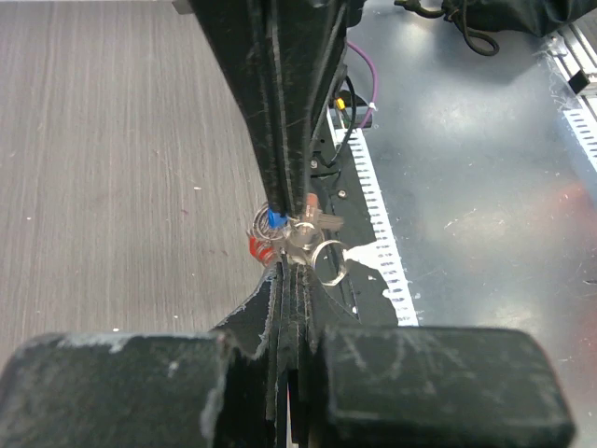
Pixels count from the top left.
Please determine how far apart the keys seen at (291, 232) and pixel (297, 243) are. approx. 5 millimetres
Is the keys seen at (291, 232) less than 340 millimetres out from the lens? yes
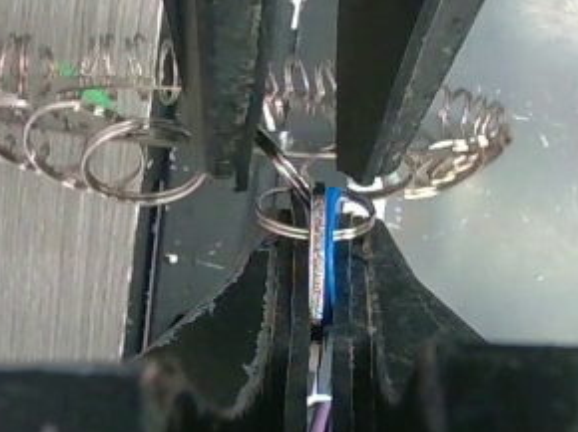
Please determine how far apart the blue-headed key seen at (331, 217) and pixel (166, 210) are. approx. 311 millimetres
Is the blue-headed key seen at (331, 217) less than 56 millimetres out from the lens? no
